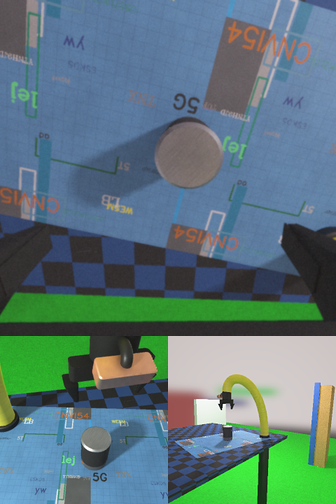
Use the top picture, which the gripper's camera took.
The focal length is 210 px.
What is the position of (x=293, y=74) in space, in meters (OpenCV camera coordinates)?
(0.179, -0.134, 0.286)

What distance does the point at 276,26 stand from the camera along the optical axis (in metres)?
0.271

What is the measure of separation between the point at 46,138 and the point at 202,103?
9.70 inches

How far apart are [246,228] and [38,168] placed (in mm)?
362

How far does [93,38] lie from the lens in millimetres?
296

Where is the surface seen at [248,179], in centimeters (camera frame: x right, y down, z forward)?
(13.2, 1.8, 33.6)

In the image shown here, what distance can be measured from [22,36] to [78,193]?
0.234m

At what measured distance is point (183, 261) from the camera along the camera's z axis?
0.394m

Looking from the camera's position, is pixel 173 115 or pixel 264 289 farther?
pixel 264 289

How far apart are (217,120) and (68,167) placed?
247 mm

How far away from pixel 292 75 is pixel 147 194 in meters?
0.284

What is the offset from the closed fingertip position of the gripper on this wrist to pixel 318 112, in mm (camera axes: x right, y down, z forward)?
(227, -114, 199)

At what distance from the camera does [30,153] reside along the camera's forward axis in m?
0.353

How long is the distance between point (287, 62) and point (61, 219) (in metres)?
0.437

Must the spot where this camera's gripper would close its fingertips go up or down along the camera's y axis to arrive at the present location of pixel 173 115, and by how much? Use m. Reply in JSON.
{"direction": "up", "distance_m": 0.111}

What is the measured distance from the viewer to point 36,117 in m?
0.335

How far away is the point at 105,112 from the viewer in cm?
32.4

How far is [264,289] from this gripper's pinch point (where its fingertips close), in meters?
0.414

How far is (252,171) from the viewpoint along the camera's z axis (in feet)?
1.090

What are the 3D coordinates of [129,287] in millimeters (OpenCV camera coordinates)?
(-74, 233, 421)

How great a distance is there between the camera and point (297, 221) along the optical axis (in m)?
0.351

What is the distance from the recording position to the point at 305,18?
26.6 centimetres

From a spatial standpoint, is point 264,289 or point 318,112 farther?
point 264,289
